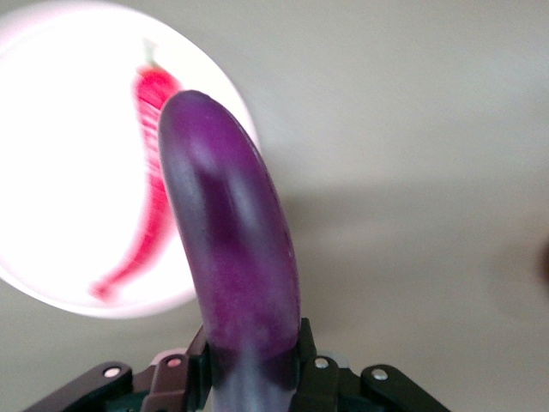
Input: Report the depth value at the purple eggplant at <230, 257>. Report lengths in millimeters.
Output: 104 mm.
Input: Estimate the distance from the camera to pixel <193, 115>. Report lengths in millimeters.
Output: 100 mm.
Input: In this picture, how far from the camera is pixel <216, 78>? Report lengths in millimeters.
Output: 212 mm.
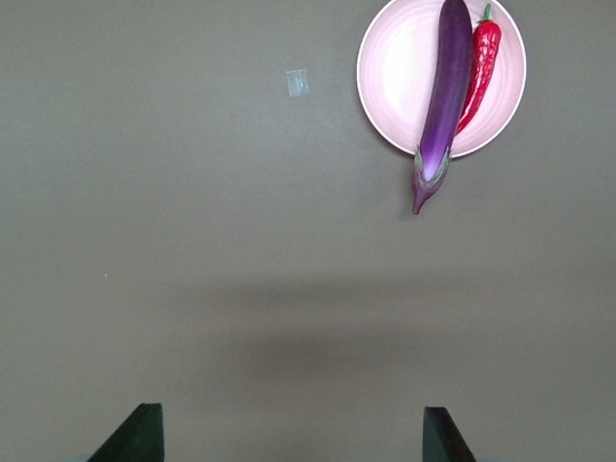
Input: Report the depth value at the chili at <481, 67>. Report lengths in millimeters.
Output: 503 mm.
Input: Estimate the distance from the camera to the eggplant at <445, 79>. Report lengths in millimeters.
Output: 492 mm.
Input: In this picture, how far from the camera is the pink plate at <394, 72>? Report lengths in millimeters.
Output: 534 mm.
